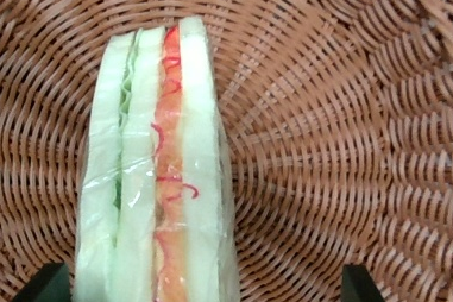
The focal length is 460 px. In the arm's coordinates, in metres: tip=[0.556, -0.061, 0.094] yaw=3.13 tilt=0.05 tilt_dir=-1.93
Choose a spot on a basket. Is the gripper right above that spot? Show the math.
Basket: pixel (371, 70)
Where the gripper would land: (209, 271)
Offset right in the image ~ 0.080 m
Offset up in the image ~ 0.070 m
Image right, in the arm's axes = (cos(yaw), sin(yaw)) = (cos(3.13), sin(3.13)) = (-1.000, 0.012)
Image up, in the arm's axes = (-sin(yaw), cos(yaw)) = (-0.012, -1.000)
Move = offset right * image right + offset up * image up = 0.080 * (-1.000, 0.012) + 0.070 * (-0.012, -1.000) = (-0.081, -0.069) m
Target = tip + move = (0.556, -0.061) + (-0.081, -0.069) = (0.475, -0.130) m
Length of the move = sqrt((-0.081)**2 + (-0.069)**2) = 0.106 m
Lined up (within 0.02 m)? 0.106 >= 0.02, so no
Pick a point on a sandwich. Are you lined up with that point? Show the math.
Sandwich: pixel (158, 213)
Where the gripper would land: (209, 271)
Offset right in the image ~ -0.016 m
Offset up in the image ~ 0.024 m
Image right, in the arm's axes = (cos(yaw), sin(yaw)) = (cos(3.13), sin(3.13)) = (-1.000, 0.012)
Image up, in the arm's axes = (-sin(yaw), cos(yaw)) = (-0.012, -1.000)
Move = offset right * image right + offset up * image up = -0.016 * (-1.000, 0.012) + 0.024 * (-0.012, -1.000) = (0.016, -0.024) m
Target = tip + move = (0.556, -0.061) + (0.016, -0.024) = (0.572, -0.085) m
Length of the move = sqrt(0.016**2 + (-0.024)**2) = 0.029 m
Lined up (within 0.02 m)? 0.029 >= 0.02, so no
